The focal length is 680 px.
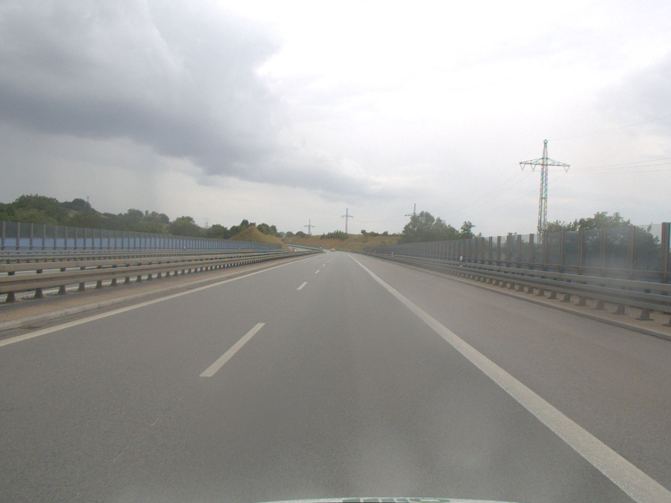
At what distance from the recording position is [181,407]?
6624 mm

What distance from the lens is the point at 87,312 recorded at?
1593 cm

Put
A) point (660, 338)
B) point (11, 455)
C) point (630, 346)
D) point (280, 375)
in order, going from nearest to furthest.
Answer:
point (11, 455) → point (280, 375) → point (630, 346) → point (660, 338)

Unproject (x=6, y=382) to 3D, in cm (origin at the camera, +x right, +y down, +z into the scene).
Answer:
(-374, 141, 784)

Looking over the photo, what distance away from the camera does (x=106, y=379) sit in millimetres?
7979

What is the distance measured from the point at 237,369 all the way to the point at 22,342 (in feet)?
14.4

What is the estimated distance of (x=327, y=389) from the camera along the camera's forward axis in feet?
24.3

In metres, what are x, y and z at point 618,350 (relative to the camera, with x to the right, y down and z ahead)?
(4.49, 1.49, 10.60)

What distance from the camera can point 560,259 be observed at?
24.6 m

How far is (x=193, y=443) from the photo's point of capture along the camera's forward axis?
5460mm

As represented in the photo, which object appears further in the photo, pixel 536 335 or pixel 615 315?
pixel 615 315

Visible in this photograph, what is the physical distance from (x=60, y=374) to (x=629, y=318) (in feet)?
39.3

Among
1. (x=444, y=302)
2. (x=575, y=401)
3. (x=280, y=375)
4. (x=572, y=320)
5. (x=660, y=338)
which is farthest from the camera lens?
(x=444, y=302)

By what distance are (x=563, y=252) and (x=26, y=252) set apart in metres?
35.3

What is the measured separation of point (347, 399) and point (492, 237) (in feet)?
101

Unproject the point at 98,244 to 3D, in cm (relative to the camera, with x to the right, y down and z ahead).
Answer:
(-2137, -65, 6199)

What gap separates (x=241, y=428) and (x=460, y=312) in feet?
39.1

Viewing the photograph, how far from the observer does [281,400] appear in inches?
274

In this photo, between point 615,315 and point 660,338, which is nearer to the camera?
point 660,338

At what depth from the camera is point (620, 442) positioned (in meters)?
5.41

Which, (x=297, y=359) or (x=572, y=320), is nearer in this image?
(x=297, y=359)

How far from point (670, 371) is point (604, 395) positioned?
2.08 meters

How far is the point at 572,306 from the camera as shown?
18168mm
